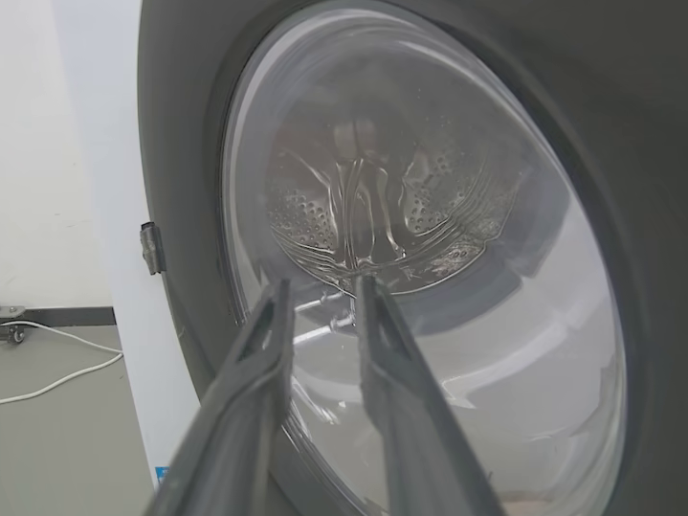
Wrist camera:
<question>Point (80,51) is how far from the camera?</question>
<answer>38.4 cm</answer>
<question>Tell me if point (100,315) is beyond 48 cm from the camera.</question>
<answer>Yes</answer>
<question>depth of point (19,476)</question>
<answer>74.8 cm</answer>
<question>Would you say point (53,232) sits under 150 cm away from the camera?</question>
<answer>Yes</answer>
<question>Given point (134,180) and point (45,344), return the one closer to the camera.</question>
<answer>Point (134,180)</answer>
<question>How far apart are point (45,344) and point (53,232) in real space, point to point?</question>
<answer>26.9 cm</answer>
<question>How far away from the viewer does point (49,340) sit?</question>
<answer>111.2 cm</answer>
